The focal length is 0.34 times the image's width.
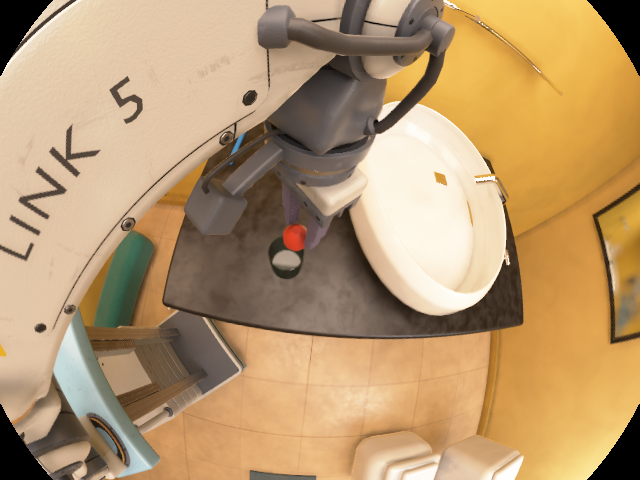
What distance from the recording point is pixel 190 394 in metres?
0.833

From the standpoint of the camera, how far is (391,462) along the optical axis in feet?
2.542

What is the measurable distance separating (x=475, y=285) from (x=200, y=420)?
1865 millimetres

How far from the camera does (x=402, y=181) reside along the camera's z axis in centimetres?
63.2

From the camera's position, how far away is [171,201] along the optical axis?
1520 mm

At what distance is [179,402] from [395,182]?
1359 millimetres

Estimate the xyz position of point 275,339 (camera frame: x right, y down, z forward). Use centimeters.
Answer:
(-30.5, 68.3, 135.8)

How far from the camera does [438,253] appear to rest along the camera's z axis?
56.0 centimetres

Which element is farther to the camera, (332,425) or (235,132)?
(332,425)

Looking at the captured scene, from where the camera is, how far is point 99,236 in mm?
30

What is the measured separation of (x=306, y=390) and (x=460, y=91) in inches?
73.12

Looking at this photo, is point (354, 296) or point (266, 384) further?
point (266, 384)

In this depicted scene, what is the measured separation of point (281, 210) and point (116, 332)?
2.725 ft

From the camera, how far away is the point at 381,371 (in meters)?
1.362

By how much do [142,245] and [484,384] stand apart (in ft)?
10.725

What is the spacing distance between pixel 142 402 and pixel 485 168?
1424mm

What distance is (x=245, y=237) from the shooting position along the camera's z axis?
51.3 cm

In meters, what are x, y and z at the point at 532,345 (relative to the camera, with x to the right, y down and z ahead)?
(1.826, 0.907, 1.048)

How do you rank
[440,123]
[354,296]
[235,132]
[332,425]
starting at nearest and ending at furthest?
[235,132] → [354,296] → [440,123] → [332,425]

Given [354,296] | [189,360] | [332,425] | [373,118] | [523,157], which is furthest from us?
[332,425]

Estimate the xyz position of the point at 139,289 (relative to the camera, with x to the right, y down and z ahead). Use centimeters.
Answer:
(-142.0, 38.9, 125.5)

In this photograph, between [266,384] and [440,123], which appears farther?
[266,384]

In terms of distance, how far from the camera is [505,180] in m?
0.920
